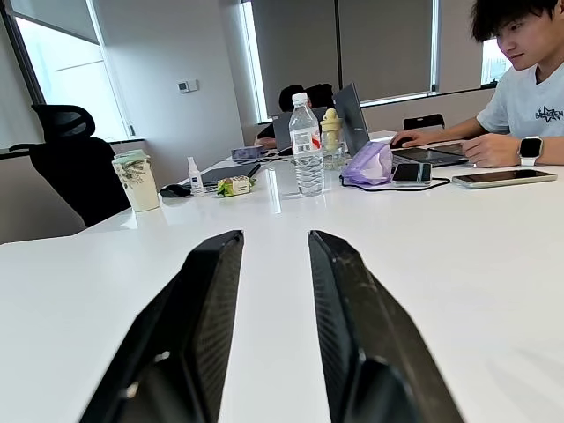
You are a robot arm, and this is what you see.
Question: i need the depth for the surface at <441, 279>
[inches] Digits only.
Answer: 10.9

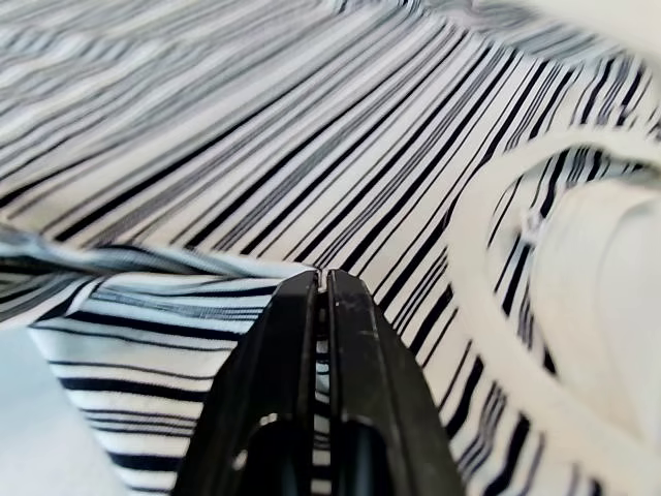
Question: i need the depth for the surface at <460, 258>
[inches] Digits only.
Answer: 5.7

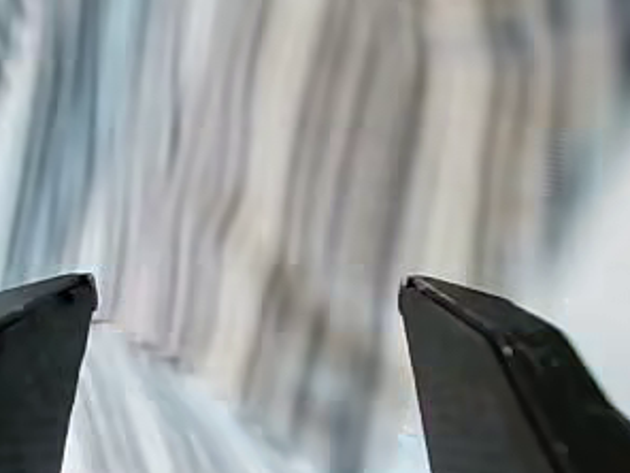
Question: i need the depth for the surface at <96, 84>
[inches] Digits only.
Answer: 8.7

